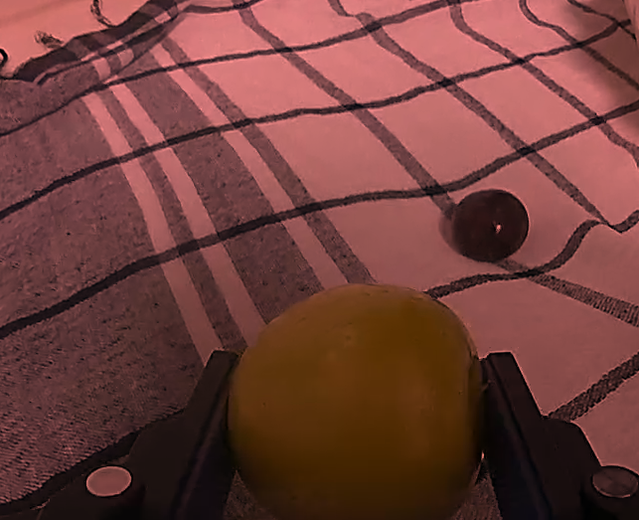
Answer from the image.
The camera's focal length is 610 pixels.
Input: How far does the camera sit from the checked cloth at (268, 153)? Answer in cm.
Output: 26.6
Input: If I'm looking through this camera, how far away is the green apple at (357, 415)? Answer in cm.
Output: 8.9
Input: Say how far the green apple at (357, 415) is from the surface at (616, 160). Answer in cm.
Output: 23.6
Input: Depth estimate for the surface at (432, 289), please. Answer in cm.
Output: 21.9
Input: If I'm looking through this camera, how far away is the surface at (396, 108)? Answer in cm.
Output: 28.6
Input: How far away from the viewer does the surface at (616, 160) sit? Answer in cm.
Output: 26.8
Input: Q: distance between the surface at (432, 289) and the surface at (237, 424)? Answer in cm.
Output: 13.5
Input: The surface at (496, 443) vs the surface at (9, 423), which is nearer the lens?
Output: surface at (496, 443)
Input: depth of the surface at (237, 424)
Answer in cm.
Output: 9.7
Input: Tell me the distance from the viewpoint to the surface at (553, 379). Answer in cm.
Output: 19.4
